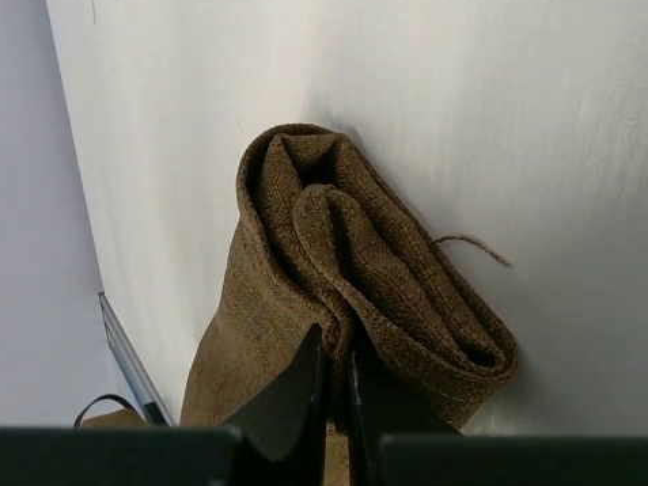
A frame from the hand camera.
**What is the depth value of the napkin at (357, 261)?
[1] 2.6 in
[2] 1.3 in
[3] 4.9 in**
[3] 4.9 in

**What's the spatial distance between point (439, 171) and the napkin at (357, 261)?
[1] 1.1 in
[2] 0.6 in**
[1] 1.1 in

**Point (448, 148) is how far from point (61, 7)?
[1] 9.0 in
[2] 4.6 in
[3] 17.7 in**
[3] 17.7 in

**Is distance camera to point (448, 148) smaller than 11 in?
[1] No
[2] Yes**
[2] Yes

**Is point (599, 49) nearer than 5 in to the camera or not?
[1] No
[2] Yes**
[2] Yes

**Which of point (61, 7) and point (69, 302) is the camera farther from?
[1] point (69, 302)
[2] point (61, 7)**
[1] point (69, 302)

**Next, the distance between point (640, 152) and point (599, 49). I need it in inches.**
0.7 in

